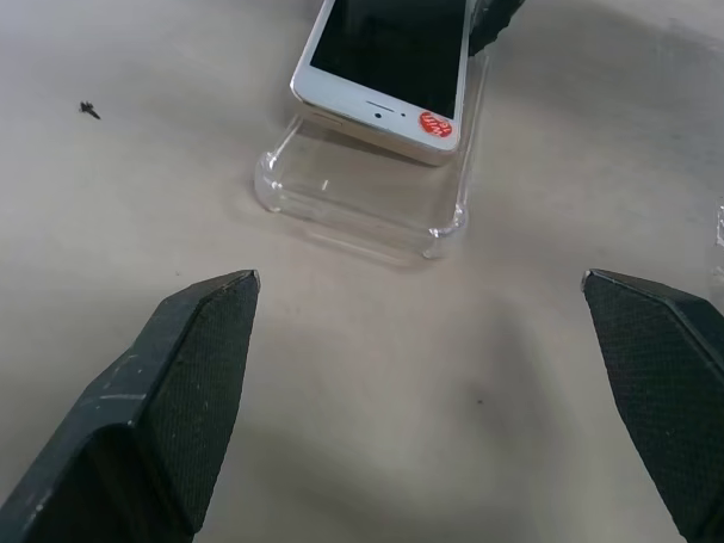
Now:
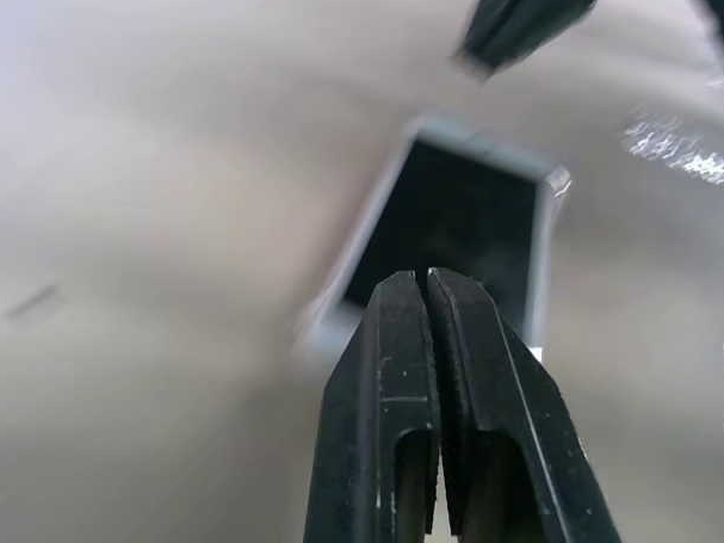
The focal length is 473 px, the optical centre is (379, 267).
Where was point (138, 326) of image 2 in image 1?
[148, 139]
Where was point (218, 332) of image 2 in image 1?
[217, 152]
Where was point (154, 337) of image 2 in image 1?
[160, 148]
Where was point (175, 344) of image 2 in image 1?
[178, 156]
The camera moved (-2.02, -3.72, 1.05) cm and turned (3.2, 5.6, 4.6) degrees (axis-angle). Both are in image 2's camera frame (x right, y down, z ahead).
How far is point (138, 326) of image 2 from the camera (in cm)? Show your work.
Match in image 1: (148, 139)
Lens distortion: small
With the camera's turn undone = (148, 139) rotated by (-3.2, -5.6, -4.6) degrees = (82, 182)
Parallax in y = 182 − 326 = -144 px
Pixels from centre = 182 − 267 = -85 px
Depth = (focal length × move down − pixels from centre × move ahead) ÷ parallax = (473 × (-3.72) − (-85) × 1.05) ÷ (-144) = (-1759.56 − (-89.25)) ÷ (-144) = -1670.31 ÷ (-144) = 11.6 cm
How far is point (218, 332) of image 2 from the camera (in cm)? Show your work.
Match in image 1: (217, 152)
Lens distortion: small
With the camera's turn undone = (217, 152) rotated by (-3.2, -5.6, -4.6) degrees = (158, 191)
Parallax in y = 191 − 332 = -141 px
Pixels from centre = 191 − 267 = -76 px
Depth = (focal length × move down − pixels from centre × move ahead) ÷ parallax = (473 × (-3.72) − (-76) × 1.05) ÷ (-141) = (-1759.56 − (-79.8)) ÷ (-141) = -1679.76 ÷ (-141) = 11.9 cm
